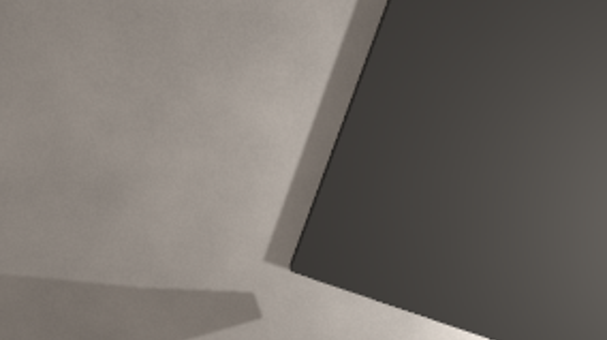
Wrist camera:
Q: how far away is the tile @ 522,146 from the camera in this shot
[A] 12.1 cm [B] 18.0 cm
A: B
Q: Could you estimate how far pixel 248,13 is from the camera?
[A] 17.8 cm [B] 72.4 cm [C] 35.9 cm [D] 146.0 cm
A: A
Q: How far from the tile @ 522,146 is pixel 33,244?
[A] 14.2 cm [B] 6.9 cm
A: A
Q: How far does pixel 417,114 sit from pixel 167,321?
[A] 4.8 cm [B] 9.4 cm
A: B
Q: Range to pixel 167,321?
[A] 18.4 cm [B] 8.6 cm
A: A
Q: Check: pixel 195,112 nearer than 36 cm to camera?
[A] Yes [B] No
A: A
